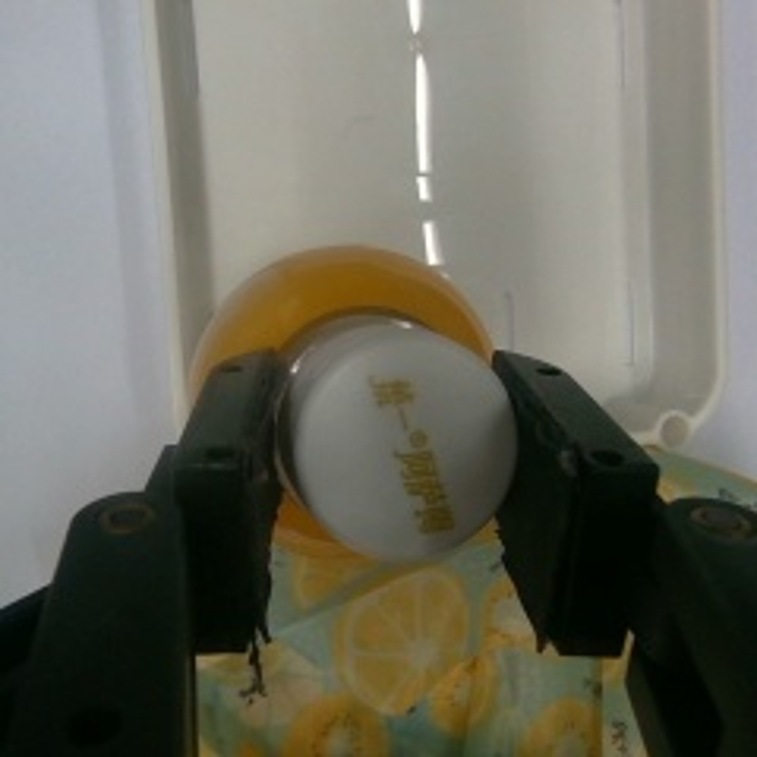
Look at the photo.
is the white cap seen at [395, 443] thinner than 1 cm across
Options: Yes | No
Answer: No
